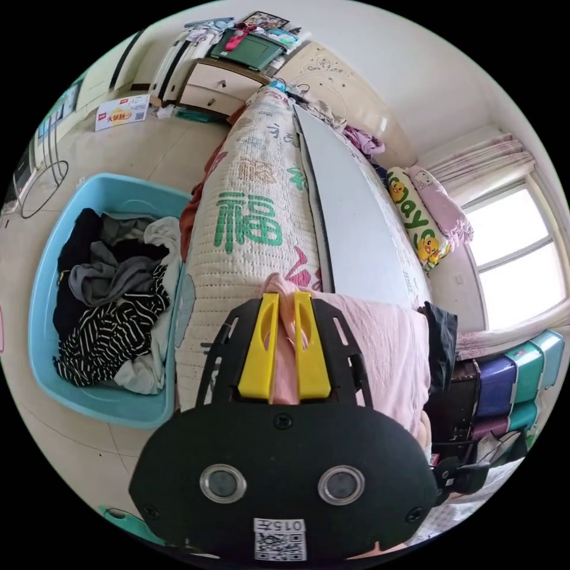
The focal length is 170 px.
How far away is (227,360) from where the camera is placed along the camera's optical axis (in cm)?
7.2

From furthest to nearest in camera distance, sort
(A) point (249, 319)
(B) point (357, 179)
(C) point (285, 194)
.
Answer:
(B) point (357, 179)
(C) point (285, 194)
(A) point (249, 319)

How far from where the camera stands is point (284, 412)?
0.158 ft

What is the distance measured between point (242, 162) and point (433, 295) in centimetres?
203.0

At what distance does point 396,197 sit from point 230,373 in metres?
1.79

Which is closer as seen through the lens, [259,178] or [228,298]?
[228,298]

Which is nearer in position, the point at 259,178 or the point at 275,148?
the point at 259,178

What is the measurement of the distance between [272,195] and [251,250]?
0.12 m

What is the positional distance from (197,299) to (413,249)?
1.55 meters

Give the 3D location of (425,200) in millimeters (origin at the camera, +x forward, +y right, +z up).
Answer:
(1011, 1188, 779)

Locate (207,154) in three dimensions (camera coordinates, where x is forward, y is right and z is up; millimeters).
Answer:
(775, -510, 871)

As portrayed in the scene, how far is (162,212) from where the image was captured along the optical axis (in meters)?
0.37

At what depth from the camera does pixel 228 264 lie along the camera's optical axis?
0.18 metres

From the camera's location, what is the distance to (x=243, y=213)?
20.9 centimetres

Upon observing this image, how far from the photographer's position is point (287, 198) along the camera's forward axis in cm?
27.2

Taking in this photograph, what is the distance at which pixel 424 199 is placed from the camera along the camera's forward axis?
3.361ft

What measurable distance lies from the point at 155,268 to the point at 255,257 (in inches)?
15.02

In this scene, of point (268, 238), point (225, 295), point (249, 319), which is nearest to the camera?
point (249, 319)

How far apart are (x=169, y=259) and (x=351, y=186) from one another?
617 millimetres

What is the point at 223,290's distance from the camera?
0.17 meters

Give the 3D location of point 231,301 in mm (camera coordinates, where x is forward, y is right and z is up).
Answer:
(170, -60, -11)

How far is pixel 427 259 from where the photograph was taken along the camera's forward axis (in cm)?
115.8

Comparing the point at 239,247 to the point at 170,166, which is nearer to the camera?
the point at 239,247
